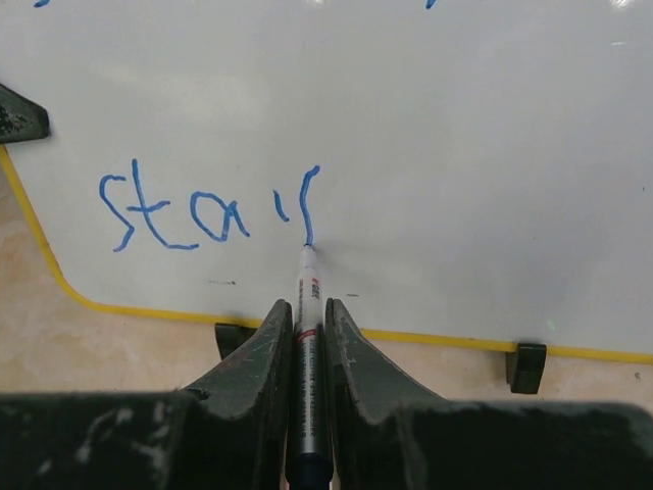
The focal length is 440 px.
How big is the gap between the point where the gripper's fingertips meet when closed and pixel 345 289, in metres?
0.078

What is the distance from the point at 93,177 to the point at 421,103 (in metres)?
0.161

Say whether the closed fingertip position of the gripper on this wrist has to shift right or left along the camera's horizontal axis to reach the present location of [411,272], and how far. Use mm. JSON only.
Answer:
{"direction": "right", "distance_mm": 45}

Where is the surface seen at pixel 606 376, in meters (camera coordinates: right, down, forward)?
(0.153, 0.071, 0.238)

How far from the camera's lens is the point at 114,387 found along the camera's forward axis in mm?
266

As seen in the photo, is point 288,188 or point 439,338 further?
point 439,338

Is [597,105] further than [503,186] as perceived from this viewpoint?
No

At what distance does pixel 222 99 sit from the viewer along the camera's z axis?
0.605ft

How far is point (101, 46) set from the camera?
7.11 inches

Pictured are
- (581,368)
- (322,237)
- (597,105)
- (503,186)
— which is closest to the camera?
(597,105)

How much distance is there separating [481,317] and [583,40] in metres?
0.127

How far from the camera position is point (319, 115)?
0.594ft

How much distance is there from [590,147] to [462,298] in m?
0.086

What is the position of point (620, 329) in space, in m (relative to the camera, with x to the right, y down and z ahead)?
(0.140, 0.040, 0.207)

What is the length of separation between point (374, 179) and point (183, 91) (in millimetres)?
90

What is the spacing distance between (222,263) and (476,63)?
0.151 metres

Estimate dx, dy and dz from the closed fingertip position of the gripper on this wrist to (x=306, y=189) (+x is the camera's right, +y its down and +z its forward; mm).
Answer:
(-5, -47, 51)

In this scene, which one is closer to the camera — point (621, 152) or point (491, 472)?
point (491, 472)

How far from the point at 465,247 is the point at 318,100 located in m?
0.092

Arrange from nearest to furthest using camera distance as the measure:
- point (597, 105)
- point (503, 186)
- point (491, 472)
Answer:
point (491, 472), point (597, 105), point (503, 186)

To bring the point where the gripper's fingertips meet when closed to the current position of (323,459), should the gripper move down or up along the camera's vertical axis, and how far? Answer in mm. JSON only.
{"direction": "down", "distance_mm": 20}

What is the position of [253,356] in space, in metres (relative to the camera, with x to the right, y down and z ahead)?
(-0.016, 0.024, 0.094)

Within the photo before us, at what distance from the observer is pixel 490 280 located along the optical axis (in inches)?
8.14

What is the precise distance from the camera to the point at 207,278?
9.41 inches

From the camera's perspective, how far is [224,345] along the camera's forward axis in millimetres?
241

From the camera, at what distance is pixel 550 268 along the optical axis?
198mm

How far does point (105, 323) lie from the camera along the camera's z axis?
0.924ft
